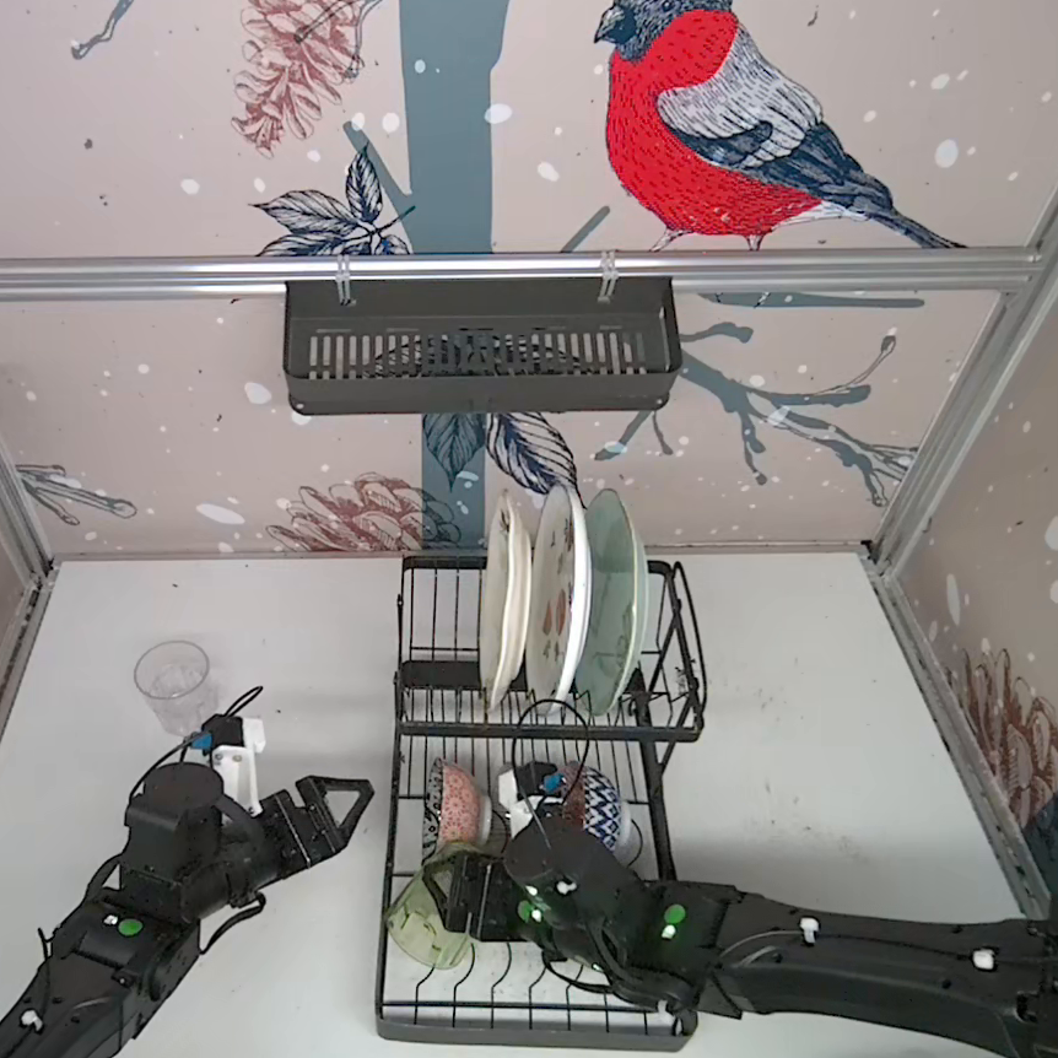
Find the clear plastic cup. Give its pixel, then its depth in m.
(178, 678), 1.067 m
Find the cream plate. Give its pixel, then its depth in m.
(505, 600), 0.694 m
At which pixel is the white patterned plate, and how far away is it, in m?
(563, 644), 0.690 m
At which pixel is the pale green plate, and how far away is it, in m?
(619, 637), 0.706 m
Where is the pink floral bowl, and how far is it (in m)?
(462, 795), 0.867 m
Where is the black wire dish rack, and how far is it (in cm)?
(560, 690), 71.7 cm
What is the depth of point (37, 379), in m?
1.069
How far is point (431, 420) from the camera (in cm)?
112.5
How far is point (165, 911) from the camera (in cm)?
63.4
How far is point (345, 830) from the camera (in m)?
0.731
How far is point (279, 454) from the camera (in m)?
1.162
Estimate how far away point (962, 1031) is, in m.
0.475
